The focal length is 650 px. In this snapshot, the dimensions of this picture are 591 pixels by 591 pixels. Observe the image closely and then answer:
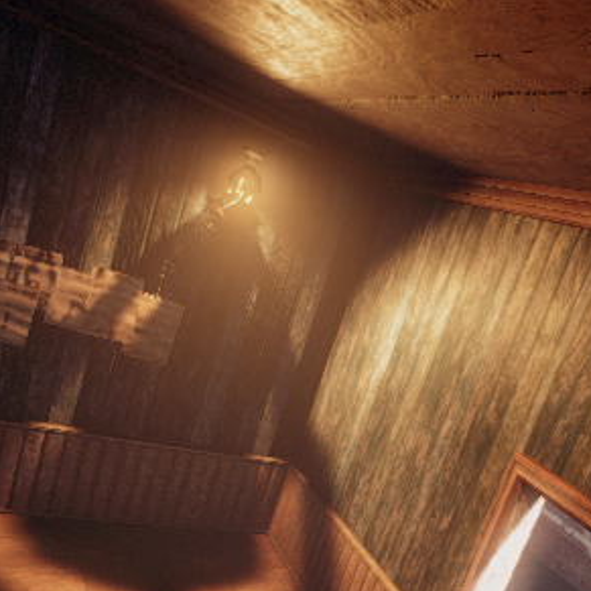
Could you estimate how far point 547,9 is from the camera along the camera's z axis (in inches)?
76.7

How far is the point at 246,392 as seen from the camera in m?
6.43

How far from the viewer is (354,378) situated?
606cm

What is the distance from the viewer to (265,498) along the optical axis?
21.9 ft

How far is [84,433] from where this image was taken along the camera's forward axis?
5.98 m

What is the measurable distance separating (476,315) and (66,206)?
325cm

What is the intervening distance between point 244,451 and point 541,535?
21.6 feet

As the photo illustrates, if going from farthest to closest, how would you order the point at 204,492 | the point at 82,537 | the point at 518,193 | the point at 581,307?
the point at 204,492, the point at 82,537, the point at 518,193, the point at 581,307

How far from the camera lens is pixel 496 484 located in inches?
156

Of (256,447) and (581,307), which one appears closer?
(581,307)

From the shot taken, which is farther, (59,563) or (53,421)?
(53,421)

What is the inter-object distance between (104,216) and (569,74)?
419 centimetres

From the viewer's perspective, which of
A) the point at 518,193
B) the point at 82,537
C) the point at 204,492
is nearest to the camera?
the point at 518,193

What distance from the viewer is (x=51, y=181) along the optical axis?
5.59m

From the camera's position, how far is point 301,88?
4629 mm

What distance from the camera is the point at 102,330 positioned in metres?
5.89

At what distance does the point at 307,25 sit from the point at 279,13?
0.13m

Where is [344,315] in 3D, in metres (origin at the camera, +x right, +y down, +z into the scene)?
(0.51, 0.23, 6.58)

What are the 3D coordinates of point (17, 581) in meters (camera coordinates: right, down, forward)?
(-2.05, 2.16, 4.97)

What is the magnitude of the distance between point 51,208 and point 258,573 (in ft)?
11.6

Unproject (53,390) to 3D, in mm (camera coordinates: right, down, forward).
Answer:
(-1969, 862, 5870)

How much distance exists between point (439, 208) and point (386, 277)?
82 cm

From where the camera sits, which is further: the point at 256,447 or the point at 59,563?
the point at 256,447
